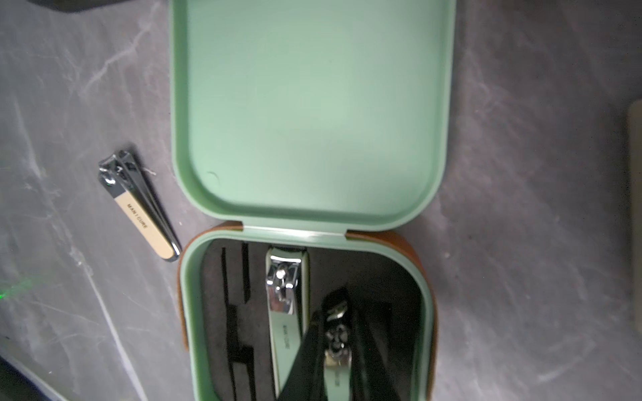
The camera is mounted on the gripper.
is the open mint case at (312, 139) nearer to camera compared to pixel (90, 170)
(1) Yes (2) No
1
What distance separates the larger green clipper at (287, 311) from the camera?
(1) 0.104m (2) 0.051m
1
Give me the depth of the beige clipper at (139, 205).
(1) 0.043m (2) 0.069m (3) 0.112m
3
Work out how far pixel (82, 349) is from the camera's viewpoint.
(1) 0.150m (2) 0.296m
1
